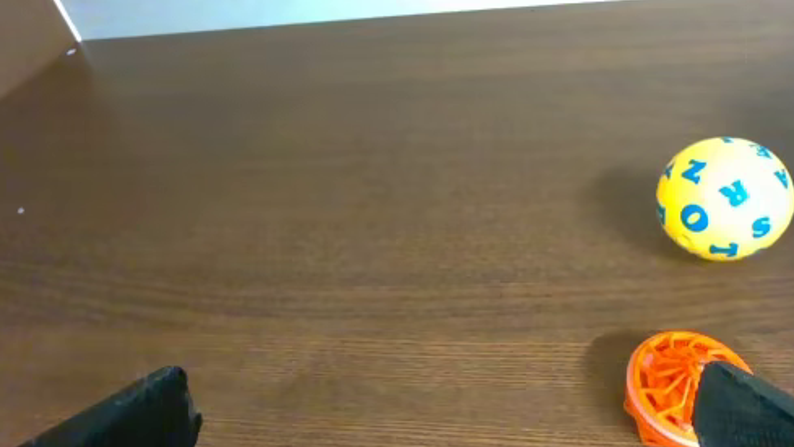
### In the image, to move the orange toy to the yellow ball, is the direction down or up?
Up.

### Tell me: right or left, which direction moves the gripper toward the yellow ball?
Right.

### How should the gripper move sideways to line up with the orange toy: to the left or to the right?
Right.

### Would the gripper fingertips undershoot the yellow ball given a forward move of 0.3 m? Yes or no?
No.

